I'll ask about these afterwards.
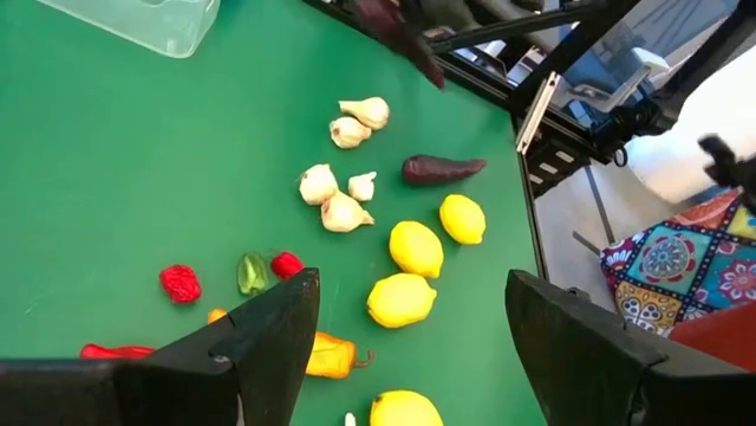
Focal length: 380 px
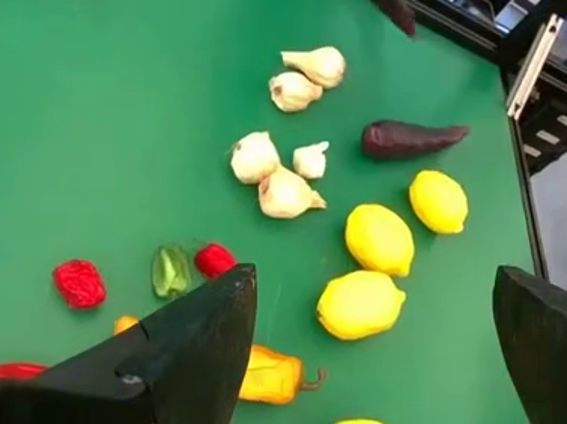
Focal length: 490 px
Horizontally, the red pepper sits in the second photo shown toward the left.
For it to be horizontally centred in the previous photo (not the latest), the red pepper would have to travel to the right.
